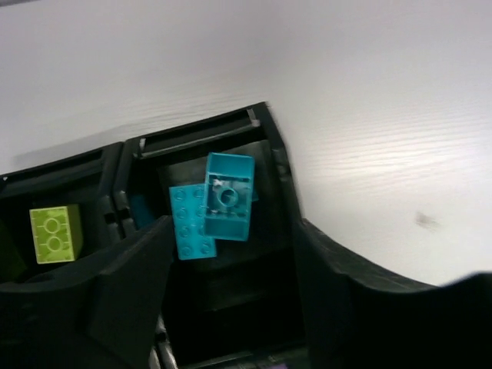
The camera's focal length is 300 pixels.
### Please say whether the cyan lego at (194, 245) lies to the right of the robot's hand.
no

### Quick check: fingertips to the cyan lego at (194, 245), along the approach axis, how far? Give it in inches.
Something like 1.7in.

